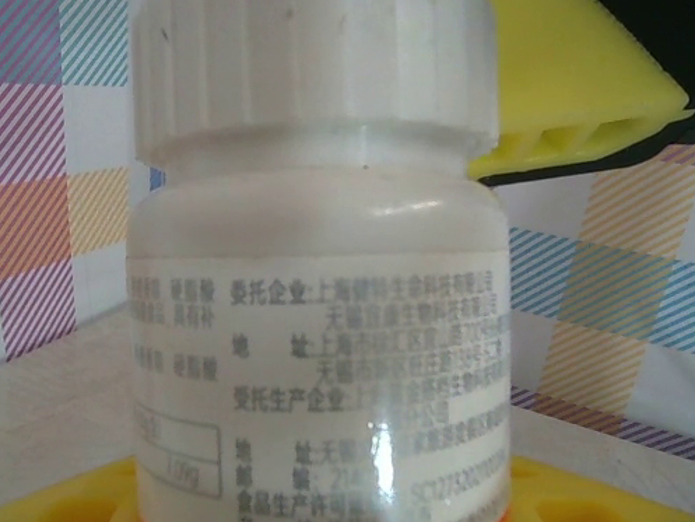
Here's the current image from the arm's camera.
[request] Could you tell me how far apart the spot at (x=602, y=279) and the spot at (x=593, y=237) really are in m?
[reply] 0.044 meters.
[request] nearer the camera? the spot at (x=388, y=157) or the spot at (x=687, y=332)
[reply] The spot at (x=388, y=157).
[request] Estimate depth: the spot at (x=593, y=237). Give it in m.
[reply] 0.555 meters.
